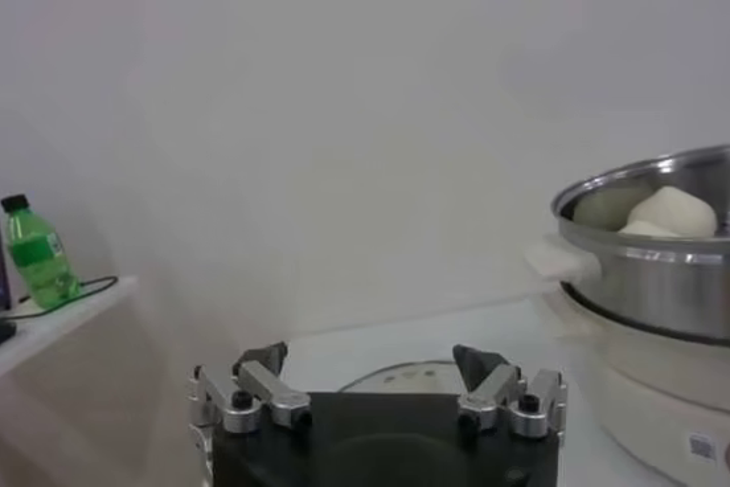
In real life, the green bottle @ x=35, y=248 is about 16.5 centimetres long.
Along the camera's viewing axis, the green bottle @ x=35, y=248 is 60.6 centimetres out.
